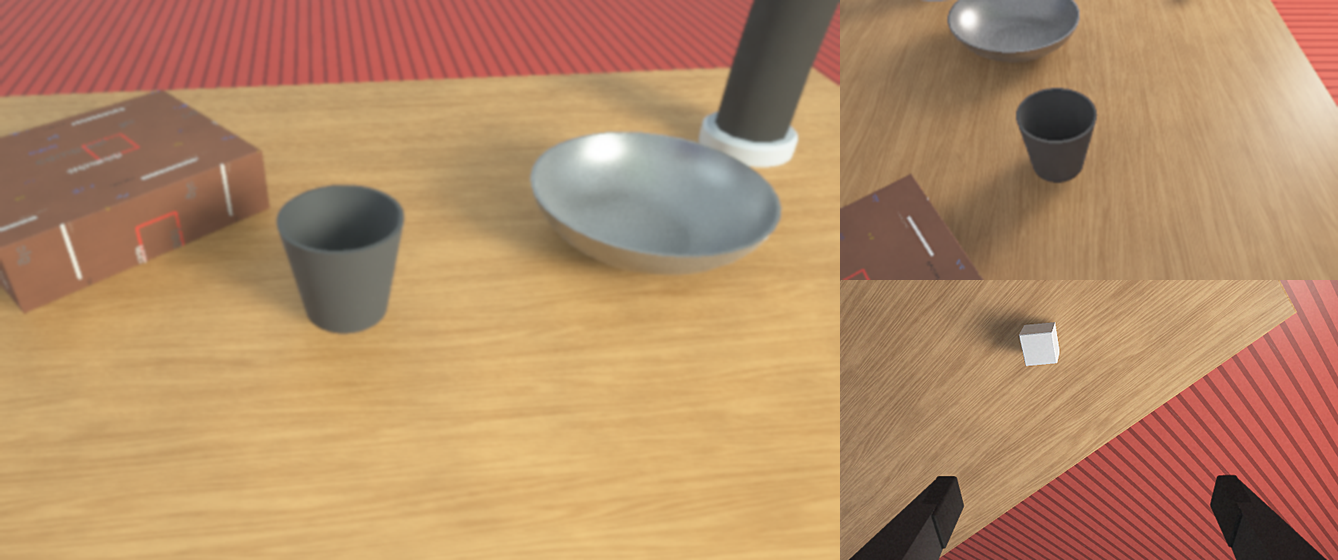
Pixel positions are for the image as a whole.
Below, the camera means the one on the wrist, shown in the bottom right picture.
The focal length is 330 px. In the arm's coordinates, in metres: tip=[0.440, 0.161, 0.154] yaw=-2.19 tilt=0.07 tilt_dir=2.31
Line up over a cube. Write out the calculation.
Cube: at (1039, 344)
Going straight down, the gripper lands at: (1089, 322)
Error right in the image ≈ -0.045 m
Error up in the image ≈ -0.010 m
Image right, in the arm's axes = (cos(yaw), sin(yaw)) = (cos(-2.19), sin(-2.19)) = (-0.580, -0.814)
Image up, in the arm's axes = (-sin(yaw), cos(yaw)) = (0.814, -0.580)
Move = error right × image right + error up × image up = -0.045 × (-0.580, -0.814) + (-0.010) × (0.814, -0.580) = (0.018, 0.042) m
New position = tip + move = (0.440, 0.161) + (0.018, 0.042) = (0.458, 0.203) m
Distance to move = √(0.018² + 0.042²) = 0.046 m
Lined up to begin with (within 0.02 m)? 0.046 ≥ 0.02, so no
